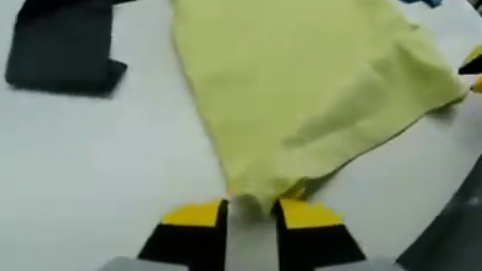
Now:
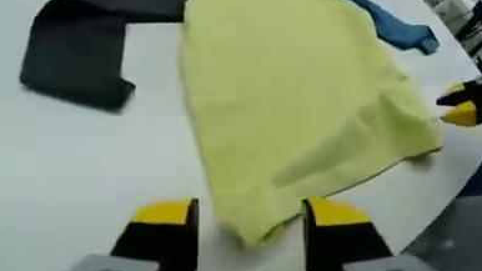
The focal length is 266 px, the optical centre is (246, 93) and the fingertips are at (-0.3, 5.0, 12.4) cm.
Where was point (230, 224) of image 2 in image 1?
[244, 195]
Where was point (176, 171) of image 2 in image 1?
[180, 150]
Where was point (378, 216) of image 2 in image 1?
[408, 177]
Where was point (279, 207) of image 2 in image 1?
[295, 172]
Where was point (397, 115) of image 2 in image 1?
[415, 64]
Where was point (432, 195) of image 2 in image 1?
[458, 151]
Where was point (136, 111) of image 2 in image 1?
[130, 92]
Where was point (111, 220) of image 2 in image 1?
[123, 215]
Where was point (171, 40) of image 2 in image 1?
[161, 14]
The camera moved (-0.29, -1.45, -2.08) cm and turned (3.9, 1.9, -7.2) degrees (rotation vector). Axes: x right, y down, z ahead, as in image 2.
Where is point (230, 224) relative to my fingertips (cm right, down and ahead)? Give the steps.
In image 1: (244, 195)
Lens distortion: too large to triangulate
Depth ≈ 16.6 cm
Right of the camera ≈ -1.1 cm
Down from the camera ≈ 9.0 cm
Offset = (right, down, depth) - fingertips = (-1.1, 9.0, 16.6) - (-0.3, 5.0, 12.4) = (-0.8, 4.0, 4.2) cm
Between the fingers? no
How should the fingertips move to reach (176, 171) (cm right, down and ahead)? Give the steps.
In image 1: (180, 150)
Lens distortion: too large to triangulate
Depth ≈ 17.9 cm
Right of the camera ≈ -5.0 cm
Down from the camera ≈ 5.6 cm
Offset = (right, down, depth) - fingertips = (-5.0, 5.6, 17.9) - (-0.3, 5.0, 12.4) = (-4.7, 0.6, 5.5) cm
Between the fingers? no
